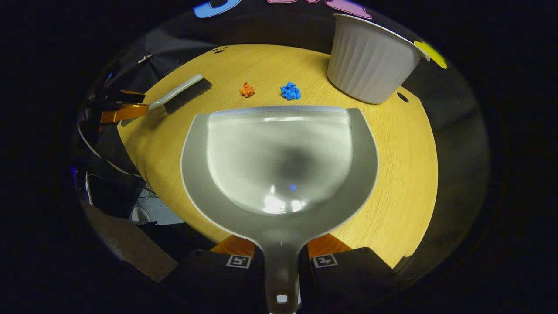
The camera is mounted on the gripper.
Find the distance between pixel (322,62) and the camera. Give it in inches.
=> 13.7 inches
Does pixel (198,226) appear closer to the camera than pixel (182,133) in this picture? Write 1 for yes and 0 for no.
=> 1
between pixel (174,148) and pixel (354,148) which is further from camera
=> pixel (174,148)
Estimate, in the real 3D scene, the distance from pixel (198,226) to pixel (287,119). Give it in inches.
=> 8.9 inches
